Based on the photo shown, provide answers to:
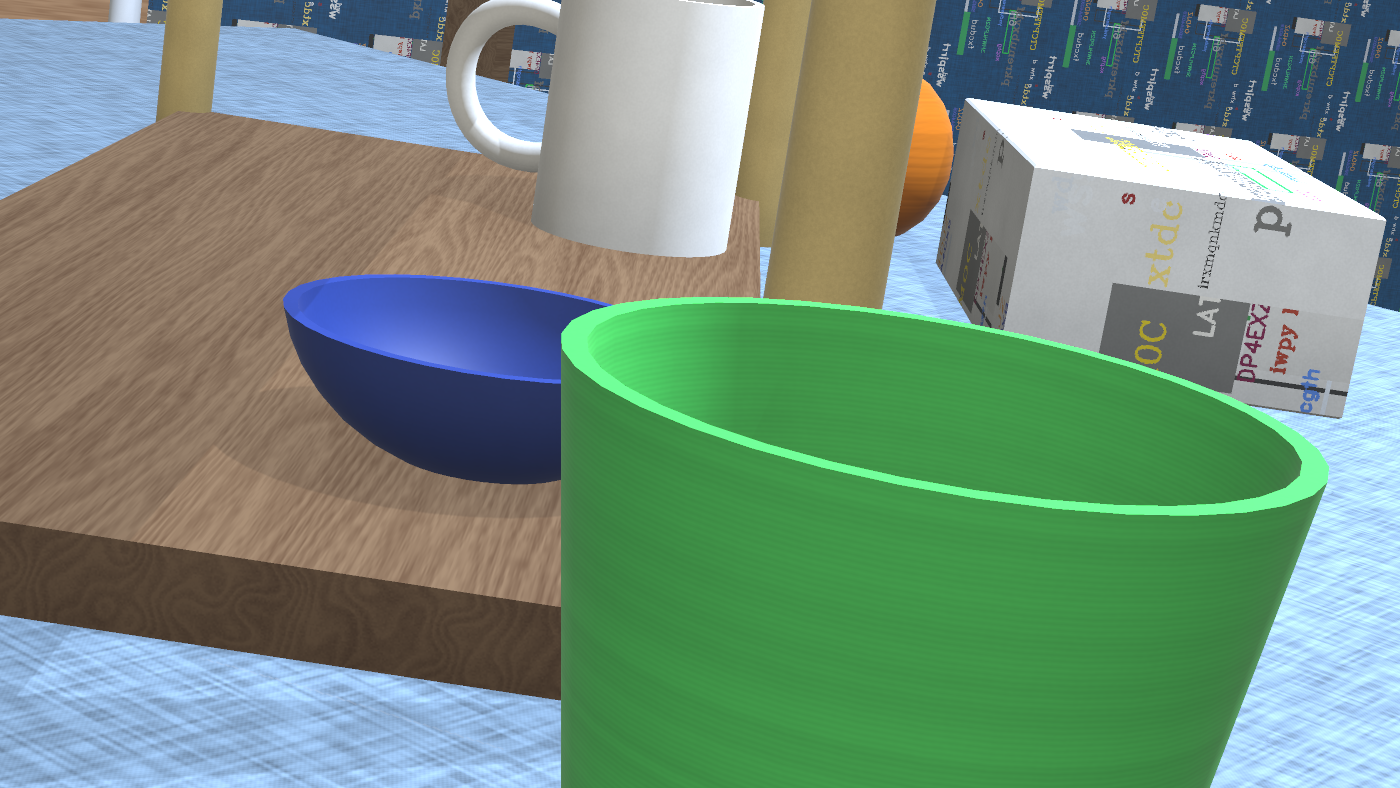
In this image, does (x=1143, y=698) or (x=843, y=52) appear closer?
(x=1143, y=698)

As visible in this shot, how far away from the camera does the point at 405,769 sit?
1.250ft

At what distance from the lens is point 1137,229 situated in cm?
74.1

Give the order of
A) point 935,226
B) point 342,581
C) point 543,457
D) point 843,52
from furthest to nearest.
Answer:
point 935,226 > point 543,457 > point 342,581 > point 843,52

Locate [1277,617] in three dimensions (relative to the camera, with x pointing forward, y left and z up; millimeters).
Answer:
(536, -131, -51)

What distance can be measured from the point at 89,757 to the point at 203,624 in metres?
0.05

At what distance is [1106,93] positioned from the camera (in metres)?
4.65

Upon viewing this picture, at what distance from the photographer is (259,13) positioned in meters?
3.98

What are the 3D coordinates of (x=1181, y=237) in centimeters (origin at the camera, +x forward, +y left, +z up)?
(74.1, -15.1, 4.9)

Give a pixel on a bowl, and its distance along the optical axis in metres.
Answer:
(439,398), 0.456 metres

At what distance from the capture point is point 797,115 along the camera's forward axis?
0.39m

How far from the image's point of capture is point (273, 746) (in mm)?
382

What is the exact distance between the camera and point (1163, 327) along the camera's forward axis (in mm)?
748

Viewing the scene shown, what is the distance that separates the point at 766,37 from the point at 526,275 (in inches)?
8.98

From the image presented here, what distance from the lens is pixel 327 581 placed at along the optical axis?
0.42m

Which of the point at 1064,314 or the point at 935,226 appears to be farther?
the point at 935,226

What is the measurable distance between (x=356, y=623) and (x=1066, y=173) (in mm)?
379

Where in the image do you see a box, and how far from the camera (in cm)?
(1160, 252), 74.2 cm
